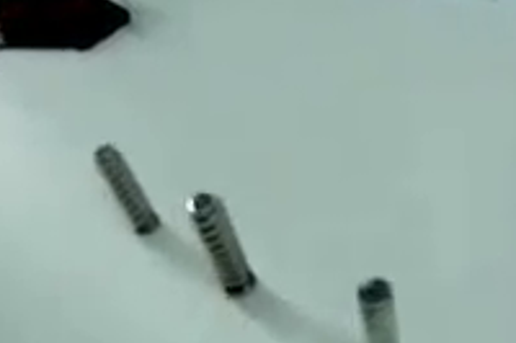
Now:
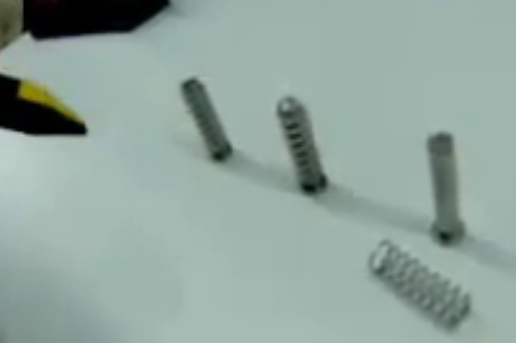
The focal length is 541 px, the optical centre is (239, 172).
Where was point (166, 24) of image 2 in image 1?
[123, 45]
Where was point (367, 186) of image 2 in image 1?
[299, 290]
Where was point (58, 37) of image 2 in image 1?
[14, 49]
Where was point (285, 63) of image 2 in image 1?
[236, 109]
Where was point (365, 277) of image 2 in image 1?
out of view
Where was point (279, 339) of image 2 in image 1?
out of view
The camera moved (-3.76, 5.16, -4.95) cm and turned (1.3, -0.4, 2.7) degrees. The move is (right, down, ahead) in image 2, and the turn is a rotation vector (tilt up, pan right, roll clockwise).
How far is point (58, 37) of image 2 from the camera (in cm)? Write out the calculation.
In image 1: (14, 49)
Lens distortion: too large to triangulate
Estimated depth ≈ 67.7 cm
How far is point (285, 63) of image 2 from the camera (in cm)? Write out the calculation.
In image 1: (236, 109)
Lens distortion: small
Without the rotation = (236, 109) rotated by (-1.3, 0.4, -2.7) degrees = (237, 122)
Shift in y = 122 - 63 = 59 px
Pixels from centre = 122 - 172 = -50 px
Depth = (focal length * move down - pixels from centre * move ahead) / shift = (541 * 5.16 - (-50) * (-4.95)) / 59 = (2791.56 - 247.5) / 59 = 2544.06 / 59 = 43.1 cm
